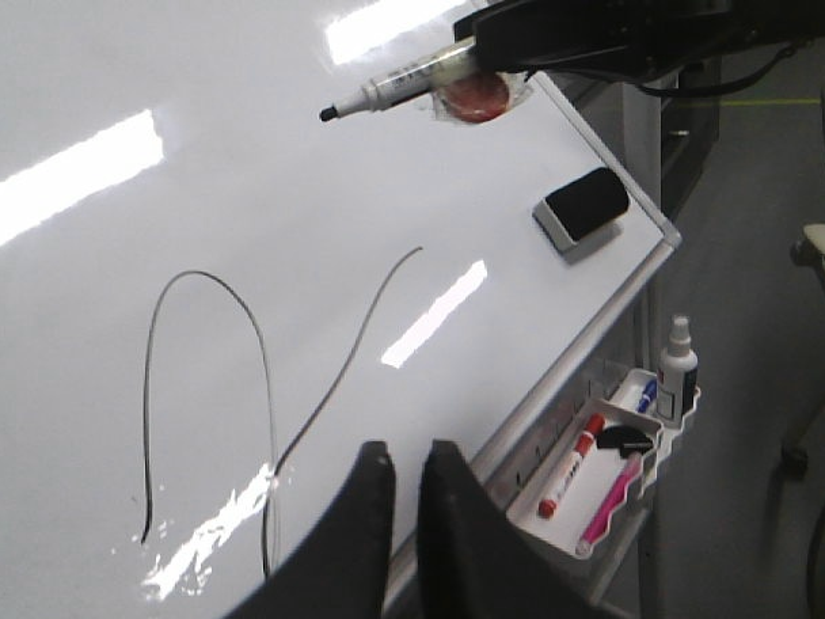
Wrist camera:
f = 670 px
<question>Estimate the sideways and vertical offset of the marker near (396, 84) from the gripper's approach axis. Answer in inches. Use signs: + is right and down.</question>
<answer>[-0.1, -2.3]</answer>
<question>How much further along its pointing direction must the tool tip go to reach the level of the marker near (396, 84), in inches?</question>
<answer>7.6</answer>
